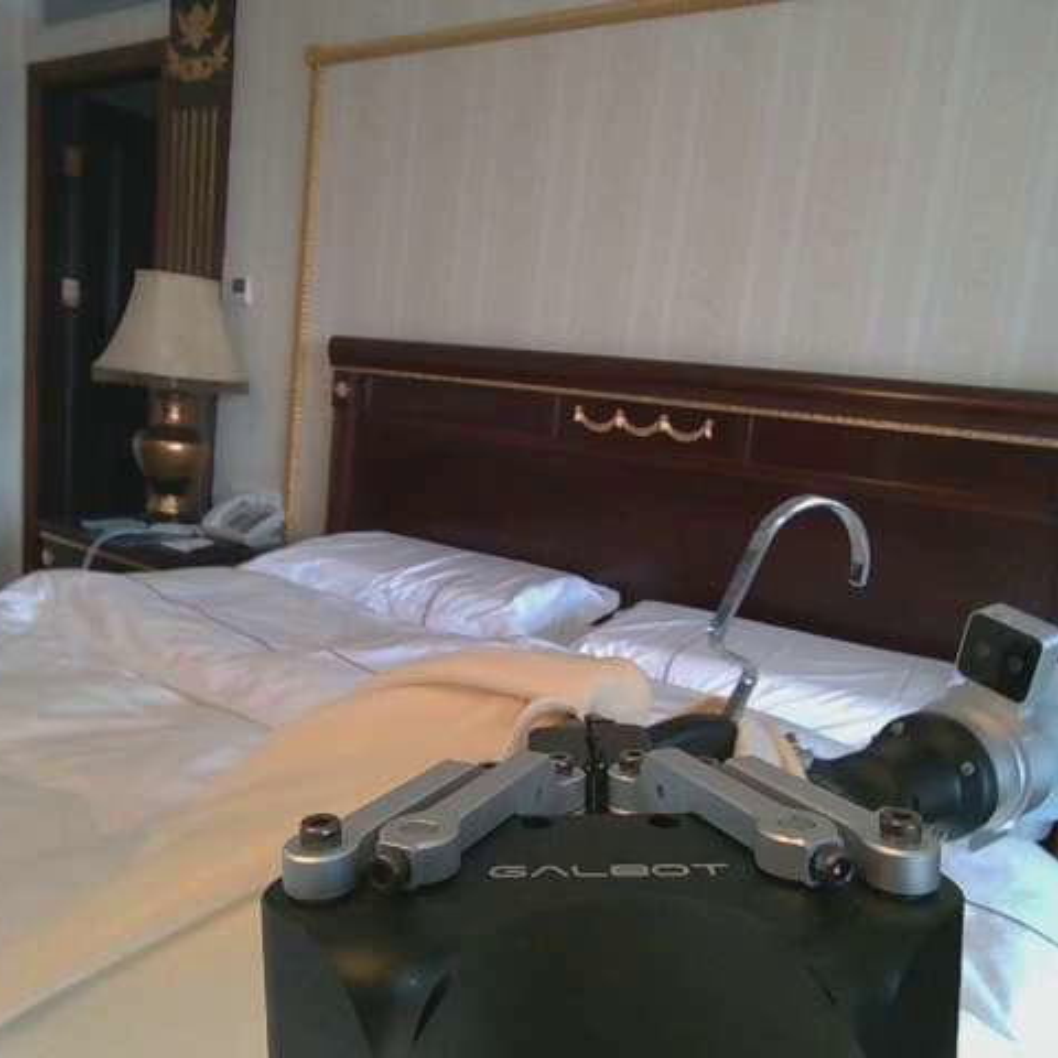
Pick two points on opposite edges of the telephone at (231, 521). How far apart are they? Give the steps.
Real size ~ 21.8 cm
Opposite edges: (203, 521), (283, 521)
Size in the image = 283 - 203 = 80 px
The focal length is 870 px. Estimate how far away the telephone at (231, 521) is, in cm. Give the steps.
Distance = focal length * real size / size in the image = 870 * 21.8 / 80 = 237.1 cm
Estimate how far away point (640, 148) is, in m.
1.976
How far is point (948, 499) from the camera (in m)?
1.666
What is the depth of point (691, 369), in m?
1.906
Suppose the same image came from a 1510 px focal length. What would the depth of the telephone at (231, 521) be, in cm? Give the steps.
Distance = focal length * real size / size in the image = 1510 * 21.8 / 80 = 411.5 cm
